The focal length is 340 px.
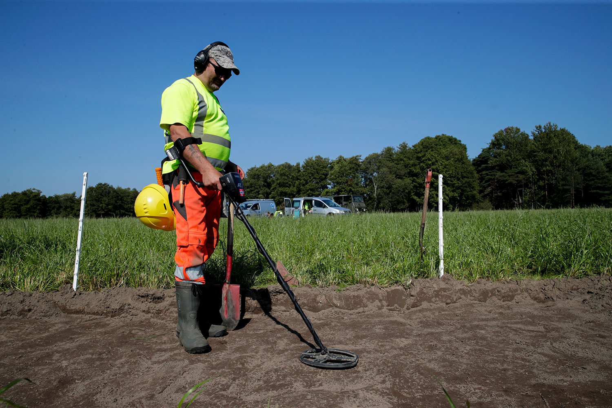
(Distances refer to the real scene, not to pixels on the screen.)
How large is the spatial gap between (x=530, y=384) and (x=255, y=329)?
6.28 ft

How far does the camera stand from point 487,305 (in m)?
3.37

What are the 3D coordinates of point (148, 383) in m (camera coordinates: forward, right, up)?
(1.90, -0.87, -0.99)

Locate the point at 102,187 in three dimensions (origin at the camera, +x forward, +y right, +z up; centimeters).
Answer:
(3216, -1910, 159)

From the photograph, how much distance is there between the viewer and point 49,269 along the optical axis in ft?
12.8

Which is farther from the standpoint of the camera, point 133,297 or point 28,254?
point 28,254

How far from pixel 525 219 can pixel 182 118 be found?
7.22m

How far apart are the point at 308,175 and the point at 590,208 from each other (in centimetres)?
5011

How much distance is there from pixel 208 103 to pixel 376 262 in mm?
2656

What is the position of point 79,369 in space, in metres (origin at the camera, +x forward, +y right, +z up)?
(2.07, -1.37, -1.00)

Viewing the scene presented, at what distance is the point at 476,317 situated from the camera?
2.99 metres

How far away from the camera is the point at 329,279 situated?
12.5 ft

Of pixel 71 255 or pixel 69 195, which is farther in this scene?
pixel 69 195

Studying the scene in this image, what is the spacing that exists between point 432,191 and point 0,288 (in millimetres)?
47480

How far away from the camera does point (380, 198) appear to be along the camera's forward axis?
51.2m

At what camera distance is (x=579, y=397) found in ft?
5.58

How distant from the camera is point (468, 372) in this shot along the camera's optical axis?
199 cm

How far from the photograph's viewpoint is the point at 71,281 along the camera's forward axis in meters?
3.90

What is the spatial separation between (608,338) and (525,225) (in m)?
3.76

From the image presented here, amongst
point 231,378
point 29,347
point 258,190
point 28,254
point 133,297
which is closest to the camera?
point 231,378

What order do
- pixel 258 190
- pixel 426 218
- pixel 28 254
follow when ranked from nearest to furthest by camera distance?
pixel 28 254 → pixel 426 218 → pixel 258 190

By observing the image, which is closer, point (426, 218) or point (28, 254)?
point (28, 254)

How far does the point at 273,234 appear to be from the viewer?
5891 mm
